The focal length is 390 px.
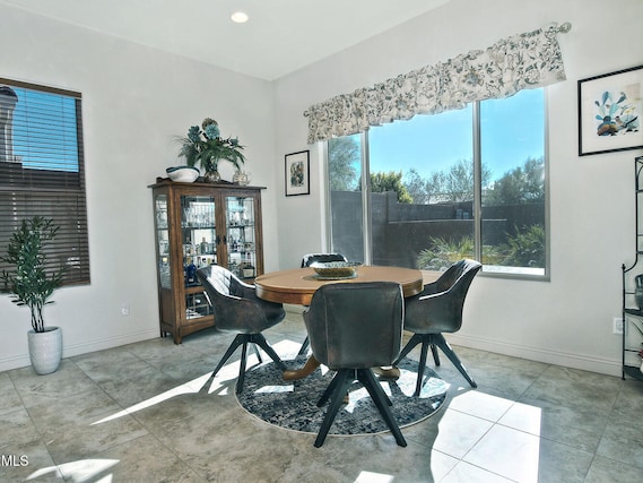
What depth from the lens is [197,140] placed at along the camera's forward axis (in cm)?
418

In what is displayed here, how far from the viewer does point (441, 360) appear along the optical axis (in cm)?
316

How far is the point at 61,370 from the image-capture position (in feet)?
10.2

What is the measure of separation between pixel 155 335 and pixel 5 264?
148 centimetres

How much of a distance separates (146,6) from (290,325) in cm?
339

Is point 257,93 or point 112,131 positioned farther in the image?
point 257,93

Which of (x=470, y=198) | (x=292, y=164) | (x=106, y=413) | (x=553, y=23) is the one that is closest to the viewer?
(x=106, y=413)

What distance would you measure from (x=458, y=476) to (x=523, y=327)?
71.0 inches

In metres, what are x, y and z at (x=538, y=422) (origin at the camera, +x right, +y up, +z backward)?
(1.20, -1.00, -2.18)

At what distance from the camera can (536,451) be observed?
191cm

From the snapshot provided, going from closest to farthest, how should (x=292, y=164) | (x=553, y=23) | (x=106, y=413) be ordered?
(x=106, y=413)
(x=553, y=23)
(x=292, y=164)

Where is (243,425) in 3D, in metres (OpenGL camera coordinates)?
(-0.45, -1.05, -2.19)

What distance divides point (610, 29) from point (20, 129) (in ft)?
15.0

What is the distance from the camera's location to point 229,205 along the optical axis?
4.27 m

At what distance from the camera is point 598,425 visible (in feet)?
7.00

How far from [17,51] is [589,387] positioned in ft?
16.6

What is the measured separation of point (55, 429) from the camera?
217cm

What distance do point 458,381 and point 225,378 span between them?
5.52ft

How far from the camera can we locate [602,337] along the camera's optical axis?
9.27 feet

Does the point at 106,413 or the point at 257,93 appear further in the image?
the point at 257,93

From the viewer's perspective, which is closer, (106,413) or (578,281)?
(106,413)

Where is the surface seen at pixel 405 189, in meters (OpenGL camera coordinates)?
(0.85, 0.53, -3.99)

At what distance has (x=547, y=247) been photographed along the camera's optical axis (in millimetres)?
3060
